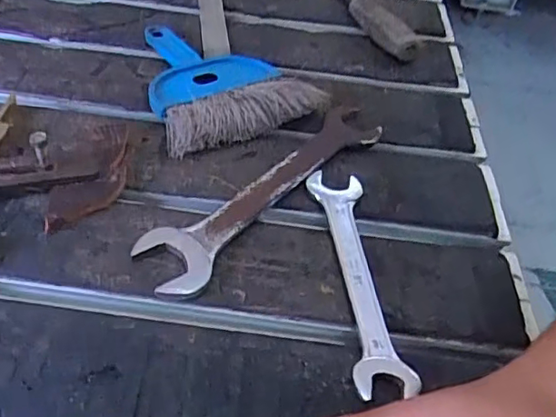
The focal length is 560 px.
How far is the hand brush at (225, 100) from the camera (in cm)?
50.9
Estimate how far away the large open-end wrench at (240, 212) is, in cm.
42.4
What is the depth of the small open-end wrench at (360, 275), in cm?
37.6
